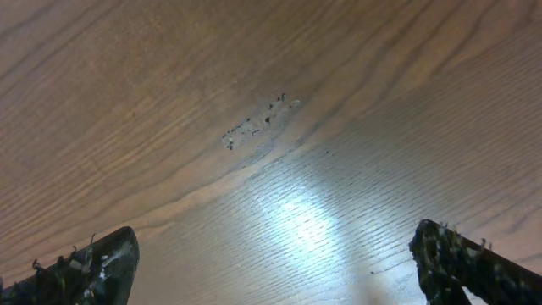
Checking the surface at (485, 288) against the surface at (313, 290), the one with less depth is the surface at (485, 288).
The nearer to the camera, of the surface at (446, 36) and the surface at (70, 170), is the surface at (446, 36).
From the look of it, the surface at (253, 138) is 0.258 m from the camera.
From where the picture was taken, the surface at (262, 172) is about 0.268 m away.
The distance of the surface at (485, 288) from the surface at (446, 36) is about 0.219 m.
